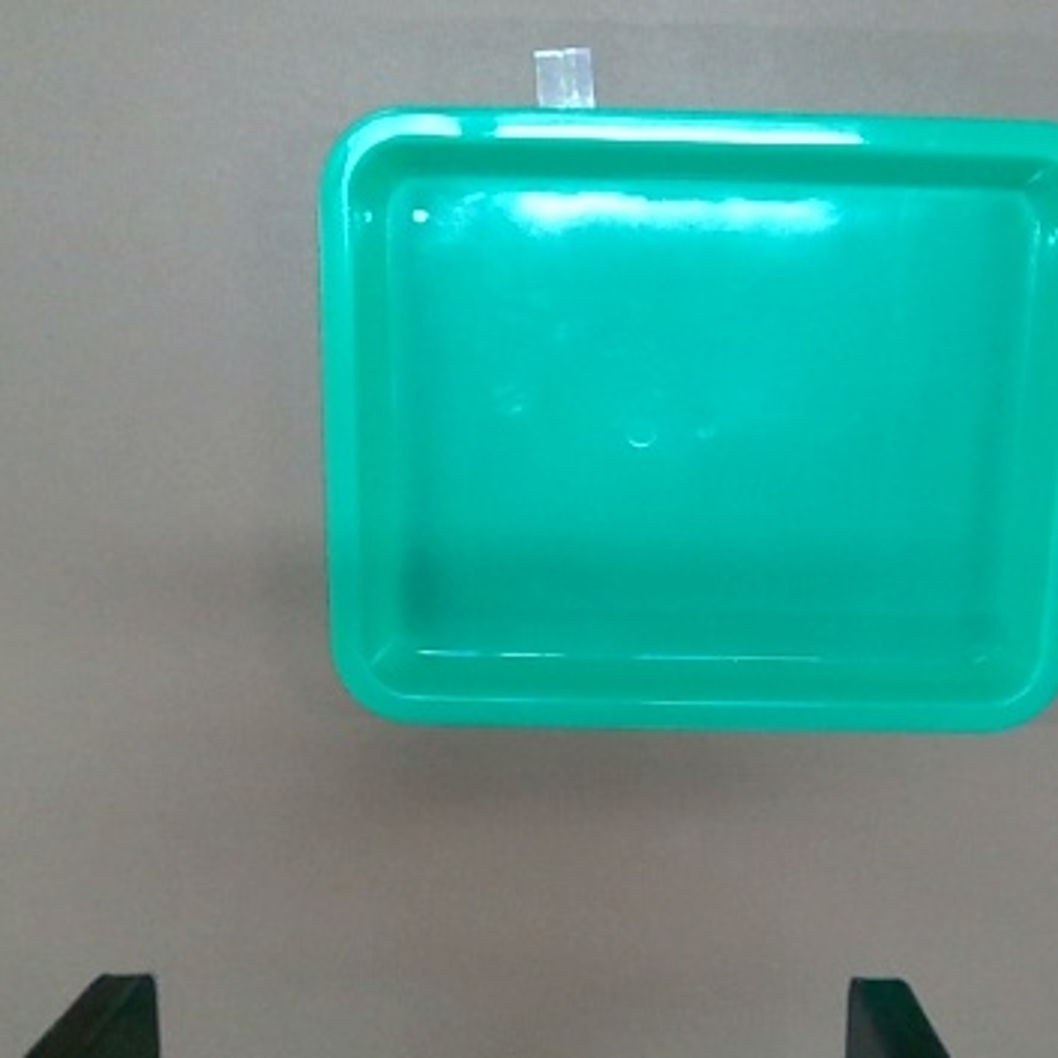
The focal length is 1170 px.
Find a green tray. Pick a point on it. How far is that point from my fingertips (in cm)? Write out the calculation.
Where the fingertips would meet: pixel (505, 1003), depth ≈ 16.4 cm
Green tray: pixel (711, 403), depth ≈ 52.5 cm
Forward = object depth − fingertip depth = 52.5 − 16.4 = 36.1 cm
Right of the fingertips ≈ 7.0 cm
Down from the fingertips ≈ -13.5 cm
Total distance = √(forward² + right² + down²) = √(36.1² + 7.0² + (-13.5)²) = 39.2 cm
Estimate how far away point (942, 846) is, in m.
0.573
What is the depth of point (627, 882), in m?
0.577
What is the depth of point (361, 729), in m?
0.559
